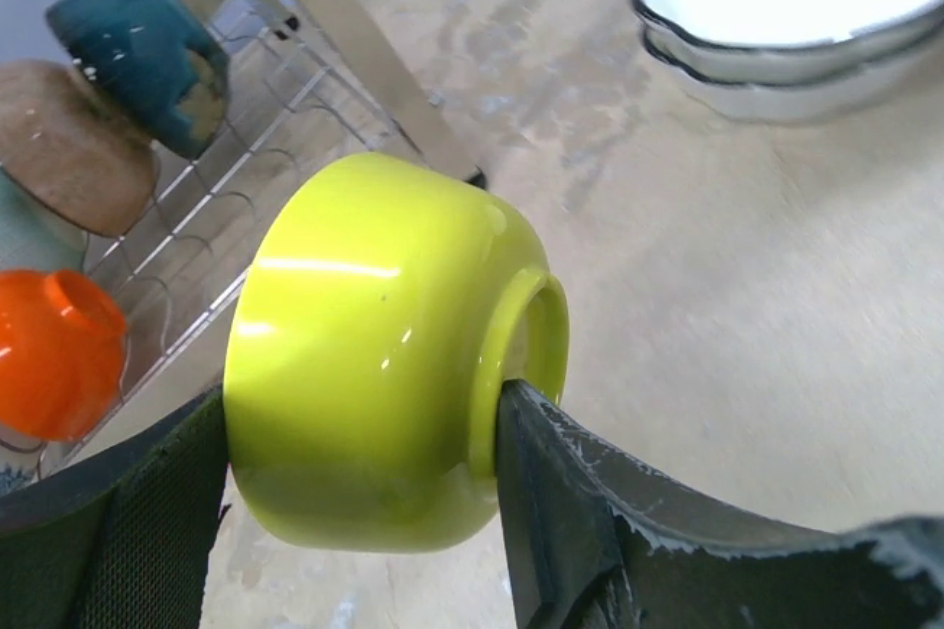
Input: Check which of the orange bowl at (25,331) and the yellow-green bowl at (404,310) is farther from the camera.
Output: The orange bowl.
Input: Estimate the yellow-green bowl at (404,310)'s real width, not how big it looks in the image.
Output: 5.9 cm.
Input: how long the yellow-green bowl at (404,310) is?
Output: 9.2 cm.
